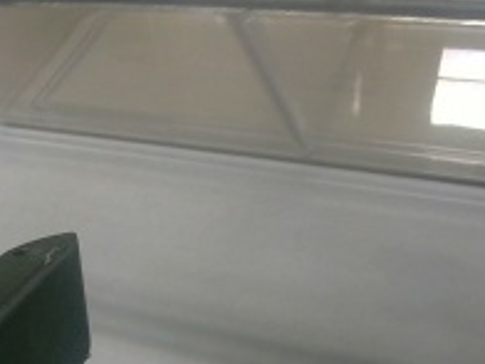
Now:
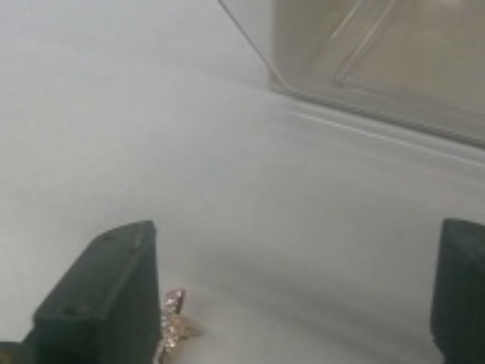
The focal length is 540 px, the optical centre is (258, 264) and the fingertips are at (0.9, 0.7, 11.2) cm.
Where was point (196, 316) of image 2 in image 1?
out of view
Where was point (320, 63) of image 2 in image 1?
[25, 93]
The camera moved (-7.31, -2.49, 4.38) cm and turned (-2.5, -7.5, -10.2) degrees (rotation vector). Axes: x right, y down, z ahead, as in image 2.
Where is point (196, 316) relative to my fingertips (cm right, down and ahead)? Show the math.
In image 1: out of view, so can't triangulate
Depth ≈ 13.5 cm
Right of the camera = (x − centre x) × depth ÷ focal length = (196 − 258) × 13.5 ÷ 540 = -1.6 cm
Down from the camera = (y − centre y) × depth ÷ focal length = (316 − 264) × 13.5 ÷ 540 = 1.3 cm
Offset = (right, down, depth) − fingertips = (-1.6, 1.3, 13.5) − (0.9, 0.7, 11.2) = (-2.5, 0.6, 2.3) cm
Between the fingers? no
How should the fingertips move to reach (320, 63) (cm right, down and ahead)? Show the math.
In image 1: (25, 93)
Lens distortion: small
With the camera's turn undone = (25, 93) rotated by (2.5, 7.5, 10.2) degrees = (136, 43)
Disparity in x = 136 − 320 = -184 px
Pixels from centre = 136 − 258 = -122 px
Depth = (focal length × move right − pixels from centre × move ahead) ÷ disparity = (540 × (-7.31) − (-122) × 4.38) ÷ (-184) = (-3947.4 − (-534.36)) ÷ (-184) = -3413.04 ÷ (-184) = 18.5 cm
Right of the camera = (x − centre x) × depth ÷ focal length = (320 − 258) × 18.5 ÷ 540 = 2.1 cm
Down from the camera = (y − centre y) × depth ÷ focal length = (63 − 264) × 18.5 ÷ 540 = -6.9 cm
Offset = (right, down, depth) − fingertips = (2.1, -6.9, 18.5) − (0.9, 0.7, 11.2) = (1.2, -7.6, 7.3) cm
Between the fingers? no
